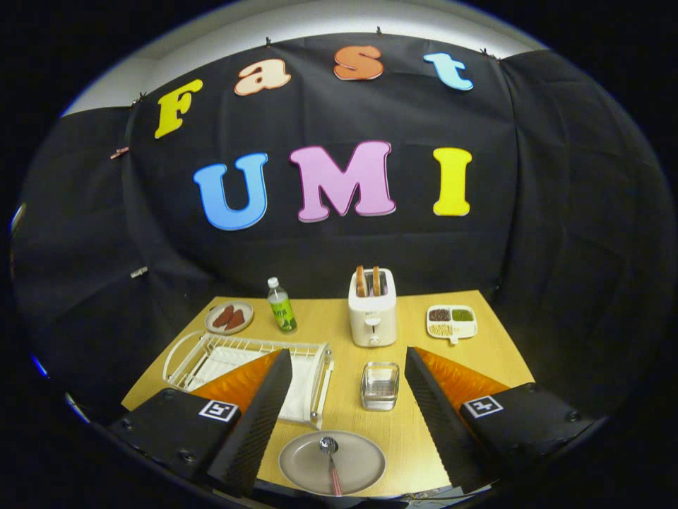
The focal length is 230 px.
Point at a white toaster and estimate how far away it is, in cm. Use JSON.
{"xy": [373, 312], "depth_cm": 51.4}
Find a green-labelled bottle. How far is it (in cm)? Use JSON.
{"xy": [279, 302], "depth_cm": 59.5}
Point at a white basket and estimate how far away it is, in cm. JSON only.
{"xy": [222, 352], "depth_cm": 54.9}
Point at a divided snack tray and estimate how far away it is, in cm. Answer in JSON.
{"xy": [452, 324], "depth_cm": 58.8}
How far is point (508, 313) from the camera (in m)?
0.848
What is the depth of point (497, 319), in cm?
58.0
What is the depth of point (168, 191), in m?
0.698
